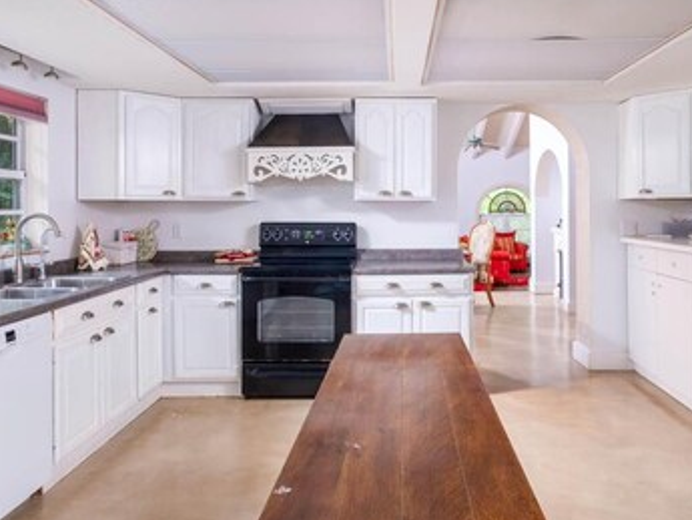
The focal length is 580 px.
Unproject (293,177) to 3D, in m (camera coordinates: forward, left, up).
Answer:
(4.27, 0.37, 0.62)

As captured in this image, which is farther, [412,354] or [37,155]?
[37,155]

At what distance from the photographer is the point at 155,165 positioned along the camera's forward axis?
4346 mm

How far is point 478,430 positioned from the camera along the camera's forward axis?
140 centimetres

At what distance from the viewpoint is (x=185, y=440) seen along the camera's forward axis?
3499 mm

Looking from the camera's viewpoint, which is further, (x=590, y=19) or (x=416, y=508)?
(x=590, y=19)

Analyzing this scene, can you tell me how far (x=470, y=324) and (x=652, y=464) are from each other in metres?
1.49

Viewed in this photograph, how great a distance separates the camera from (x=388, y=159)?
4280 millimetres

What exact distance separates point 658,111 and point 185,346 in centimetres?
387

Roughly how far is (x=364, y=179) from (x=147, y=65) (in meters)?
1.67

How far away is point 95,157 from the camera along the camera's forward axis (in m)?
4.23

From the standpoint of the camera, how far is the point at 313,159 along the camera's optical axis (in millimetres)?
4224

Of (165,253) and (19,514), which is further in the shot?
(165,253)

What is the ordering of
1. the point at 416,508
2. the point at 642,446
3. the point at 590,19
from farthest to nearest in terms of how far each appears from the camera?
the point at 642,446, the point at 590,19, the point at 416,508

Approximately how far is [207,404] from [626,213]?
352 centimetres

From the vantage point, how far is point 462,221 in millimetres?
12039

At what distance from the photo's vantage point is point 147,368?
4014 millimetres

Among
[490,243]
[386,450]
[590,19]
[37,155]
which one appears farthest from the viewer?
[490,243]

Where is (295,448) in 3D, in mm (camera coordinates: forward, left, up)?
(1324, 105, -413)

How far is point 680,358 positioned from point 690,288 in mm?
494

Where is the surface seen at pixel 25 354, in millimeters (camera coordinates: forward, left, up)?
(2664, 1375, -397)

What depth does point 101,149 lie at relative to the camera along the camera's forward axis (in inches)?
166

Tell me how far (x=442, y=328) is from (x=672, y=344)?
61.5 inches
